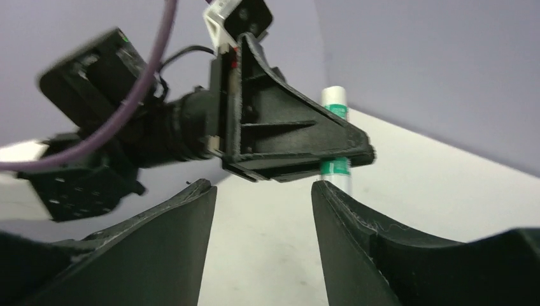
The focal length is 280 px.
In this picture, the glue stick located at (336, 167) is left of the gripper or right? Confirmed: right.
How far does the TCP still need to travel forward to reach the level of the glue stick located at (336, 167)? 20 mm forward.
